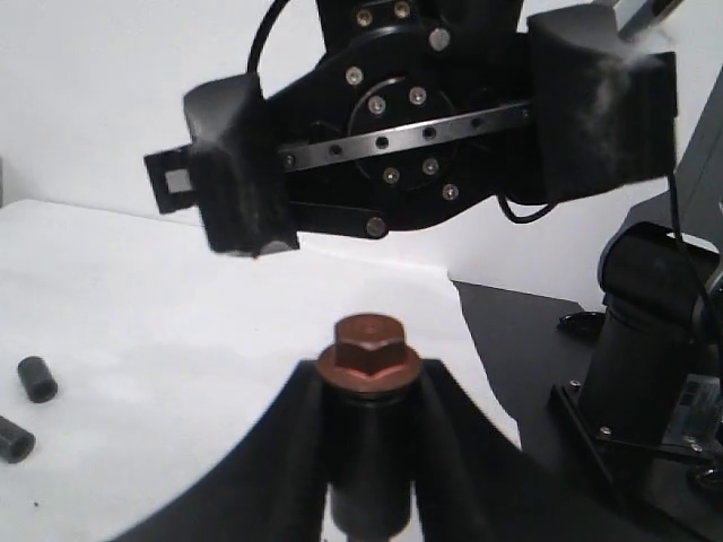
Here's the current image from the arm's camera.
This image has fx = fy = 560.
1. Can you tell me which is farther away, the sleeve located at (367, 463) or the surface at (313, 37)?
the surface at (313, 37)
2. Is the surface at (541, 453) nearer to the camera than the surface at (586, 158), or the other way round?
the surface at (586, 158)
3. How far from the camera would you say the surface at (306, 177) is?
~0.184 m
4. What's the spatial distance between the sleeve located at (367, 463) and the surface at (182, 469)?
~0.263 m
